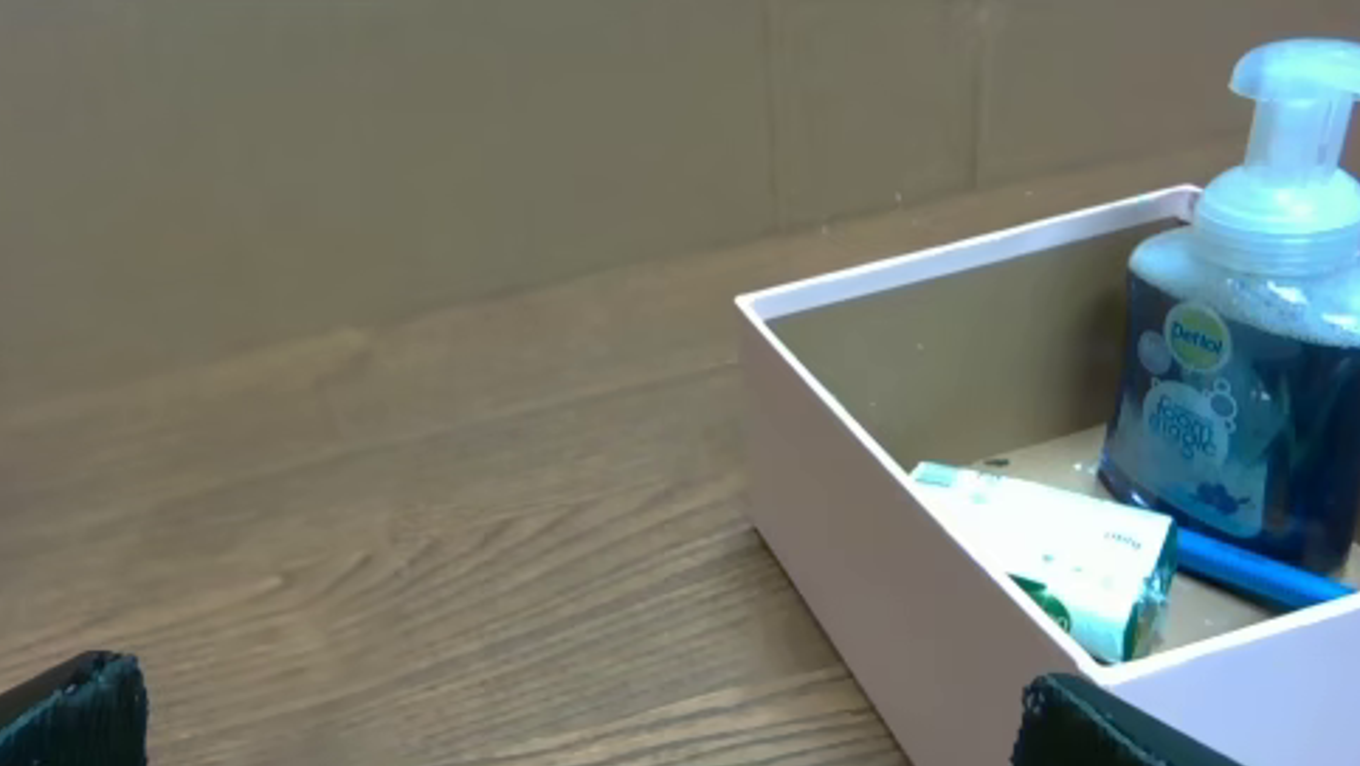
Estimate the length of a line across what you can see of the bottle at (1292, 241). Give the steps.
Actual size: about 15.4 cm
Edges: (1198, 528), (1357, 46)
Size in pixels = sqrt((1357 - 1198)^2 + (528 - 46)^2) = 508 px
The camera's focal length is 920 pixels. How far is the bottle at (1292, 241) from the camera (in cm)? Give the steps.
Distance from the camera = focal length * actual size / size in pixels = 920 * 15.4 / 508 = 27.9 cm
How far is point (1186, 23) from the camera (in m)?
0.615
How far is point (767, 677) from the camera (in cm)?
30.6
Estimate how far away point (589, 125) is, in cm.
58.1
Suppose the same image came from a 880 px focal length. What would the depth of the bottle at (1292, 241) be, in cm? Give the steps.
Distance from the camera = focal length * actual size / size in pixels = 880 * 15.4 / 508 = 26.7 cm
